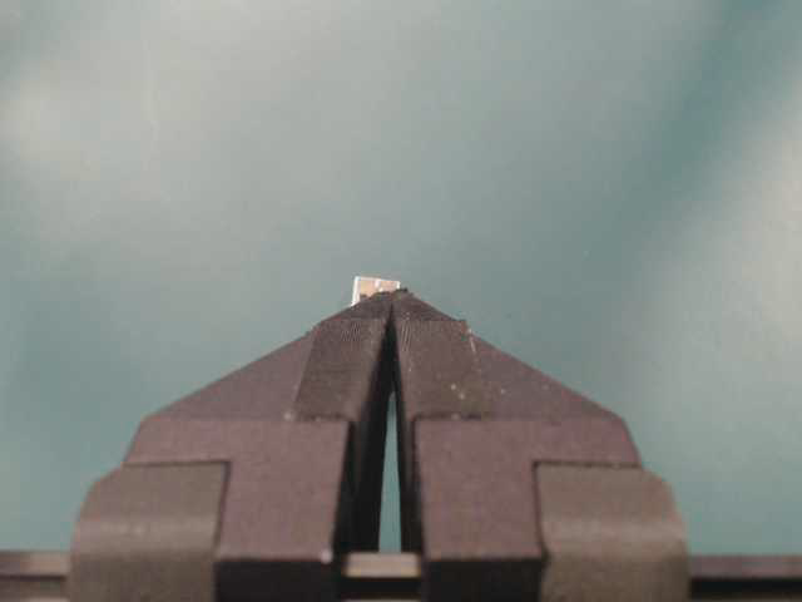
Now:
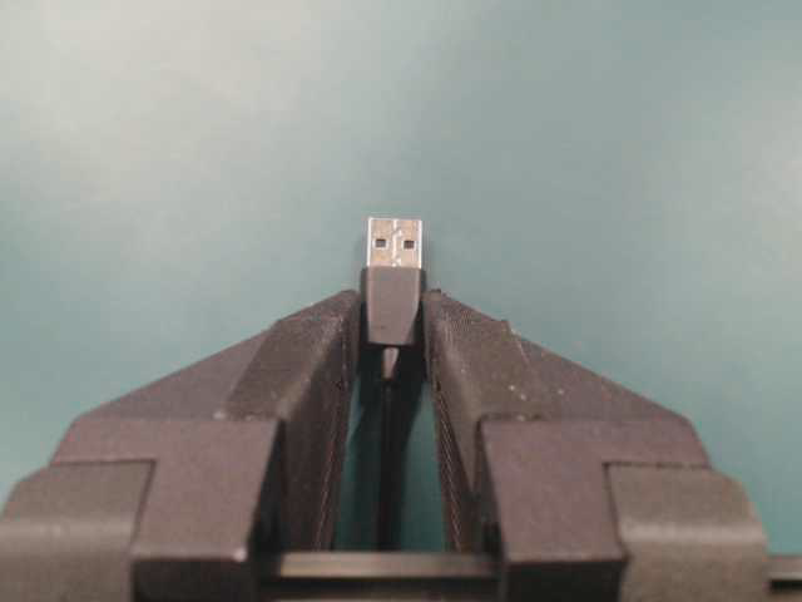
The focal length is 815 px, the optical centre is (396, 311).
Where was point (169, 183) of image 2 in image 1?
[335, 307]
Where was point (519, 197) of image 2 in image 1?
[612, 354]
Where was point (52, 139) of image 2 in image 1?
[245, 260]
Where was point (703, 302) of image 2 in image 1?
[756, 459]
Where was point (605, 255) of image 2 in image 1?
[679, 409]
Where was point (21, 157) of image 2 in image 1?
[219, 270]
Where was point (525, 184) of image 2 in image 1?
[617, 345]
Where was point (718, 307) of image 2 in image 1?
[768, 464]
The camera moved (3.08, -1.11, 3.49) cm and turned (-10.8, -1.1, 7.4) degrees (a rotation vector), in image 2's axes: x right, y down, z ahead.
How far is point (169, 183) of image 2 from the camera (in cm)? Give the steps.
Same point in image 1: (335, 307)
Lens distortion: small
With the camera's turn undone = (335, 307) rotated by (10.8, 1.1, -7.4) degrees = (340, 159)
Disparity in x = 340 - 169 = 171 px
Pixels from centre = 340 - 396 = -56 px
Depth = (focal length * move right - pixels from centre * move ahead) / disparity = (815 * 3.08 - (-56) * 3.49) / 171 = (2510.2 - (-195.44)) / 171 = 2705.64 / 171 = 15.8 cm
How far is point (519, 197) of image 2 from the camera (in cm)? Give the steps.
Same point in image 1: (612, 354)
Lens distortion: small
With the camera's turn undone = (612, 354) rotated by (10.8, 1.1, -7.4) degrees = (625, 170)
Disparity in x = 625 - 519 = 106 px
Pixels from centre = 625 - 396 = 229 px
Depth = (focal length * move right - pixels from centre * move ahead) / disparity = (815 * 3.08 - 229 * 3.49) / 106 = (2510.2 - 799.21) / 106 = 1710.99 / 106 = 16.1 cm
